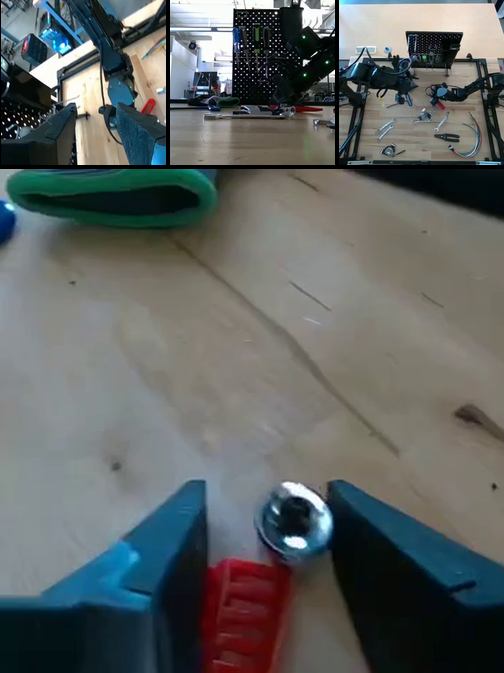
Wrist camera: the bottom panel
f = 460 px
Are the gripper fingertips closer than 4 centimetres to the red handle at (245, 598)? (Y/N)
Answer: Y
